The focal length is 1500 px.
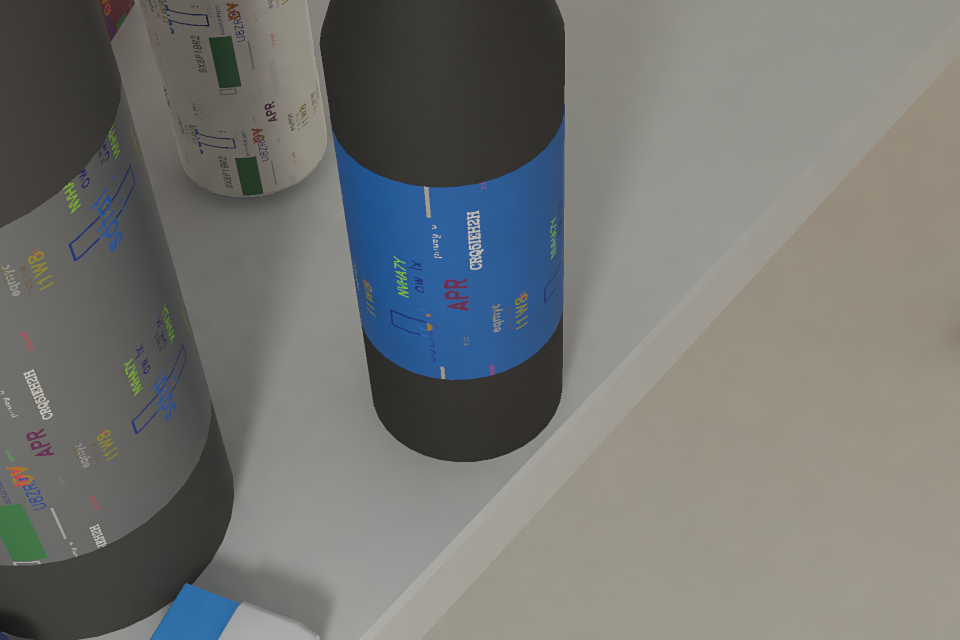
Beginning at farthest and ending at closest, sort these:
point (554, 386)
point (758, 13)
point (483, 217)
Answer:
point (758, 13), point (554, 386), point (483, 217)

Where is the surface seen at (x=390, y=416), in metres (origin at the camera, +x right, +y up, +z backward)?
(-0.027, -0.029, -0.451)

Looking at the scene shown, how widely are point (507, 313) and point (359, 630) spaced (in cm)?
9.7

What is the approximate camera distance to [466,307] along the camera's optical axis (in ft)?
1.30

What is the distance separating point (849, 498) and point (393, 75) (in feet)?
3.57

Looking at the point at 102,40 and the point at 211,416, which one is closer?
the point at 102,40

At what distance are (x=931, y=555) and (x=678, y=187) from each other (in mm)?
885

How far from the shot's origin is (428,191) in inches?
14.39

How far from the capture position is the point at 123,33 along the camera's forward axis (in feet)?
1.94

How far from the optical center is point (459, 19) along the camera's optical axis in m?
0.34

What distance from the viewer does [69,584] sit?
1.298 feet

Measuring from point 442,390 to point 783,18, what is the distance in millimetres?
245

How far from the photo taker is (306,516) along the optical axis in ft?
1.45

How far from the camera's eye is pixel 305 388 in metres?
0.47

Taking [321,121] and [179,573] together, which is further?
[321,121]

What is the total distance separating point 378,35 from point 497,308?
0.09 metres

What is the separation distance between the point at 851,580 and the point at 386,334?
969mm

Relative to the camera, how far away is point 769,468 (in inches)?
54.13

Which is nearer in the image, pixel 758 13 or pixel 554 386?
pixel 554 386

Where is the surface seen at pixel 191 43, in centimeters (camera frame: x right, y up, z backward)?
(-9.1, 8.7, -47.3)

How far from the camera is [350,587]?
42.5 centimetres

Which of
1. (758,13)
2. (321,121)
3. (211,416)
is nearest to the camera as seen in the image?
(211,416)

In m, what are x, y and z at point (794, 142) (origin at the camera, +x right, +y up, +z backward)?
(0.113, 0.064, -0.537)
